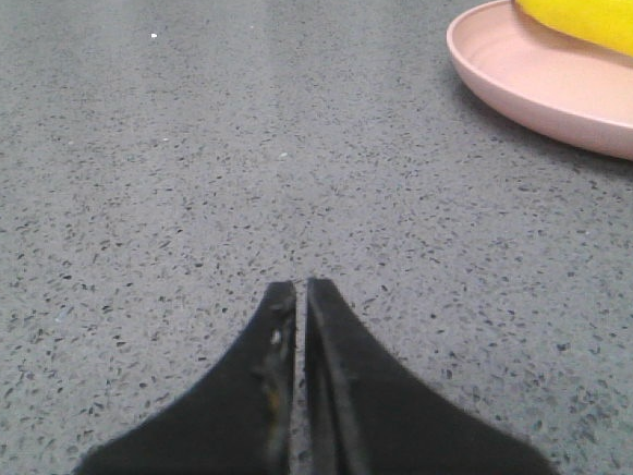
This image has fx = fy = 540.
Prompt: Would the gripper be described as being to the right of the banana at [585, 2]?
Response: No

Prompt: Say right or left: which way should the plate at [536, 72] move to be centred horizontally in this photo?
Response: Left

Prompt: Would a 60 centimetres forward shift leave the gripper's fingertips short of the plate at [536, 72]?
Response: No

